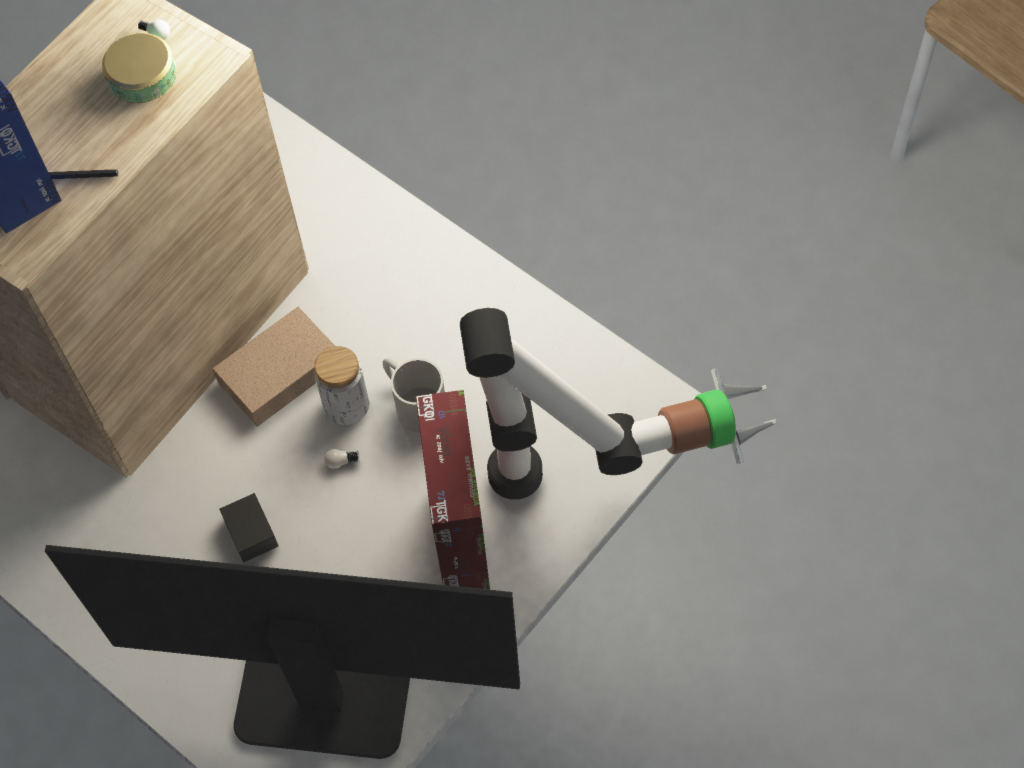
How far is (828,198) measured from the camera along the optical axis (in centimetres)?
369.3

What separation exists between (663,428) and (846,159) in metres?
1.662

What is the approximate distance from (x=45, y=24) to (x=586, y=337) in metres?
2.057

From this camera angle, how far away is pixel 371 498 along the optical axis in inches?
93.97

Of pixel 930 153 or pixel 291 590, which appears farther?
pixel 930 153

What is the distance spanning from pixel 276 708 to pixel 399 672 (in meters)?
0.203

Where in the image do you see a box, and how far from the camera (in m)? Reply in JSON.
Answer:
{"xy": [273, 366], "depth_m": 2.438}

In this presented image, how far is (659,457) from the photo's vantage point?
2.402 meters

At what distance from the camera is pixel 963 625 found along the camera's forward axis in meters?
3.238

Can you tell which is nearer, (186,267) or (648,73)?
(186,267)

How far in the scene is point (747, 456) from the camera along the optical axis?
341.5 centimetres

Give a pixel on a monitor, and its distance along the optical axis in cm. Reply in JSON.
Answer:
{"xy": [302, 639], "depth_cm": 200.0}

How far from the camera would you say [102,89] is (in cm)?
208.9

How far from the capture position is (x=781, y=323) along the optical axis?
3.554 meters

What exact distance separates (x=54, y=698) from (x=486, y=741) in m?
0.820

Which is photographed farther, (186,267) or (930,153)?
(930,153)

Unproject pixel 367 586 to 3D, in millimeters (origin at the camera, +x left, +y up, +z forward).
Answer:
(159, -222, 1883)

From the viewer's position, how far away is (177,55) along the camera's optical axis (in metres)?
2.109

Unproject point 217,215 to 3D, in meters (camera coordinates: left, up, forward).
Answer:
(0.385, 0.220, 2.241)
